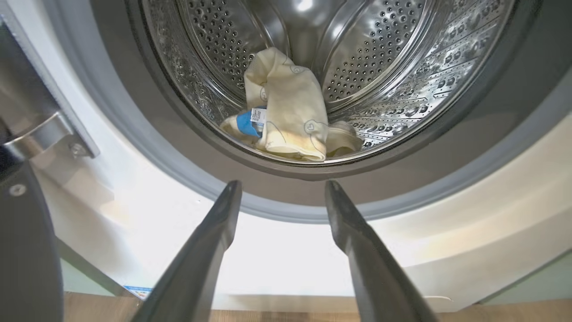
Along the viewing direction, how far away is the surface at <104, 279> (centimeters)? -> 29.9 cm
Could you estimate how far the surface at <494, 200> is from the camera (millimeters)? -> 172 mm
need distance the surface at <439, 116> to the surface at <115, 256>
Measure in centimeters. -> 37.7 cm
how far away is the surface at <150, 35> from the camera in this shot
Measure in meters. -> 0.172 m
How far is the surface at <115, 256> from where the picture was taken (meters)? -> 0.250 m
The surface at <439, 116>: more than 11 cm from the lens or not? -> Yes
